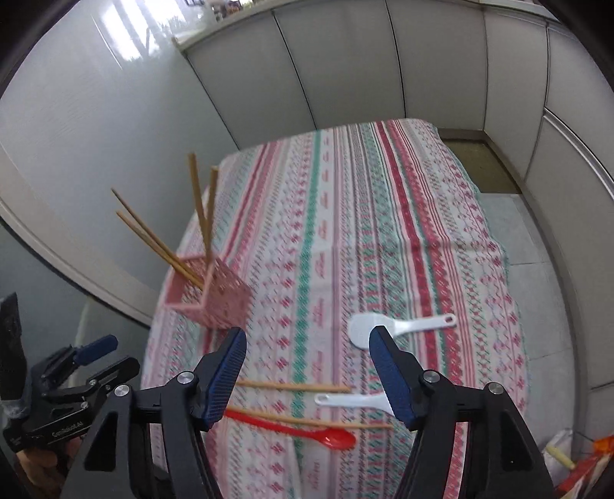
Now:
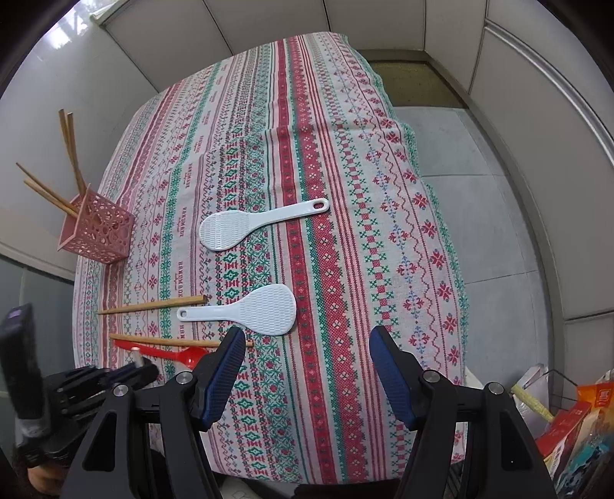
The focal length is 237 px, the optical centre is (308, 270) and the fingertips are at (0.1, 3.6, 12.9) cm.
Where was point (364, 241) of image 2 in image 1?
[477, 349]
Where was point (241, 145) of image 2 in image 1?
[378, 248]
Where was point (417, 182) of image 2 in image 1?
[512, 303]
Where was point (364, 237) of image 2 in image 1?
[477, 347]
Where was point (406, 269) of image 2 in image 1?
[501, 369]
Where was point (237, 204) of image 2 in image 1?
[381, 308]
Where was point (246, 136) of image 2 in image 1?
[381, 239]
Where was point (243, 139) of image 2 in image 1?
[379, 242]
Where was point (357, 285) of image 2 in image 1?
[471, 381]
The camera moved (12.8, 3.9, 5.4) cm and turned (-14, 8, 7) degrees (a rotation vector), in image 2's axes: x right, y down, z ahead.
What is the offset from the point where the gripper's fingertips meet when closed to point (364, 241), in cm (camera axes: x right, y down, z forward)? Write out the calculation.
Same point in image 1: (477, 349)
Lens distortion: too large to triangulate
Estimated depth ≈ 20.6 cm
Right of the camera ≈ 5.0 cm
Down from the camera ≈ -2.6 cm
From the fingertips = (right, down, depth) − fingertips = (5.0, -2.6, 20.6) − (0.1, 3.6, 12.9) = (4.9, -6.2, 7.7) cm
Between the fingers? no
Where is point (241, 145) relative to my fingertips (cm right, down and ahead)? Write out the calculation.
Same point in image 1: (378, 248)
Lens distortion: too large to triangulate
Estimated depth ≈ 25.9 cm
Right of the camera ≈ -8.3 cm
Down from the camera ≈ -15.6 cm
From the fingertips = (right, down, depth) − fingertips = (-8.3, -15.6, 25.9) − (0.1, 3.6, 12.9) = (-8.4, -19.2, 13.0) cm
Between the fingers? no
